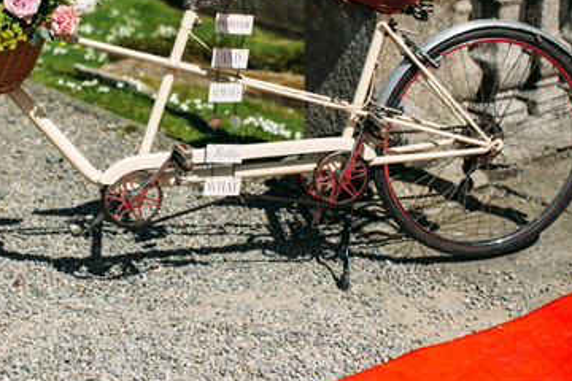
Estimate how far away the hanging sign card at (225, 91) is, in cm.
444.5
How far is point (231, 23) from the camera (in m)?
4.473
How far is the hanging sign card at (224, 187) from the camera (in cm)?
451.2
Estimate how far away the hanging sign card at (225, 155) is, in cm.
447.3
